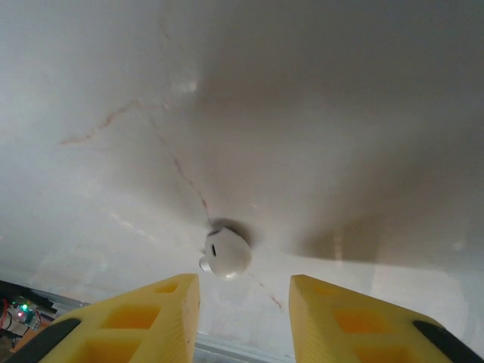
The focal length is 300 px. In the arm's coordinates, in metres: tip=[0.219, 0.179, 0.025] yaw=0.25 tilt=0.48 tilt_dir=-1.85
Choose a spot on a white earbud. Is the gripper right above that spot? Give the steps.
White earbud: pixel (228, 257)
Going straight down, the gripper lands at: (251, 262)
Offset right in the picture ≈ -0.006 m
Offset up in the picture ≈ 0.008 m
Picture right, in the arm's axes = (cos(yaw), sin(yaw)) = (cos(0.25), sin(0.25)) = (0.969, 0.247)
Picture up, in the arm's axes = (-sin(yaw), cos(yaw)) = (-0.247, 0.969)
Move = offset right * picture right + offset up * picture up = -0.006 * (0.969, 0.247) + 0.008 * (-0.247, 0.969) = (-0.008, 0.006) m
Goal = tip + move = (0.219, 0.179) + (-0.008, 0.006) = (0.211, 0.185) m
Length of the move = sqrt((-0.008)^2 + 0.006^2) = 0.010 m
Lined up (within 0.02 m)? 0.010 < 0.02, so yes
